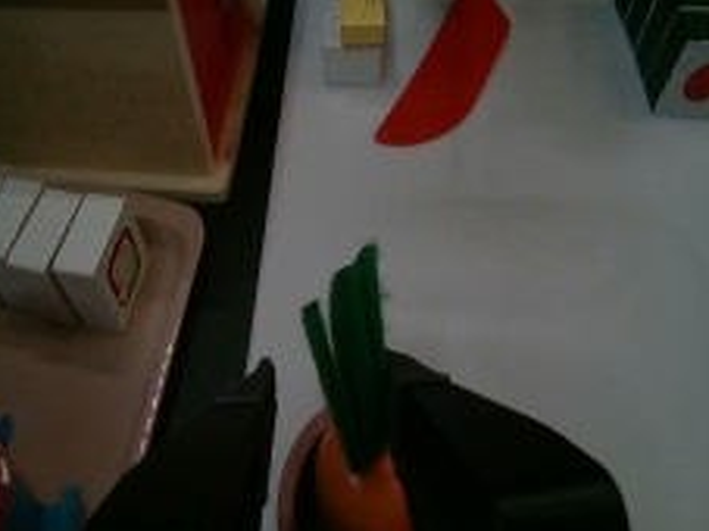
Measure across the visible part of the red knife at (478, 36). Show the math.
Actual size ≈ 3.8 cm
Edge pixels: (445, 18), (500, 48)
Size in pixels = √((500 - 445)² + (48 - 18)²) = 63 px
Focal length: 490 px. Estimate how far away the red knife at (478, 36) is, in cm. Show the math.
Distance = focal length · actual size / size in pixels = 490 · 3.8 / 63 = 29.6 cm
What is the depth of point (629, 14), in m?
0.309
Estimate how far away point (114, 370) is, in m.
0.231
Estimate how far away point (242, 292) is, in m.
0.247
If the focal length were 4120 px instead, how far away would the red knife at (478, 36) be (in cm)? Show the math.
Distance = focal length · actual size / size in pixels = 4120 · 3.8 / 63 = 248.5 cm
